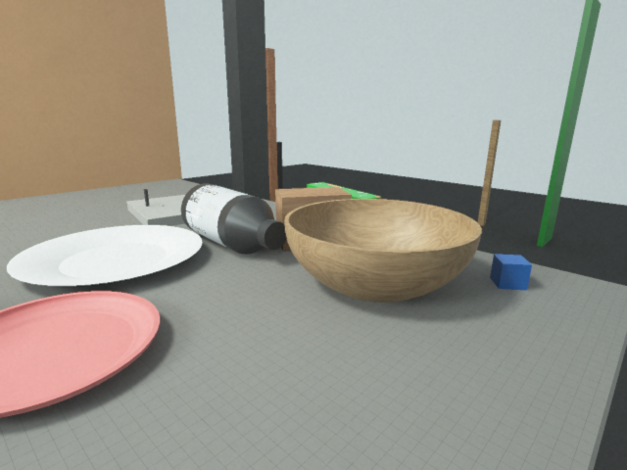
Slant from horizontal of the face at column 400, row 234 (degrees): 54 degrees
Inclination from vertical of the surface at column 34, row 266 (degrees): 78 degrees
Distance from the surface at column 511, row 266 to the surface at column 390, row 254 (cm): 14.9 cm
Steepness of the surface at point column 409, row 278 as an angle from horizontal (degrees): 68 degrees
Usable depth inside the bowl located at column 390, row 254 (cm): 5.6 cm
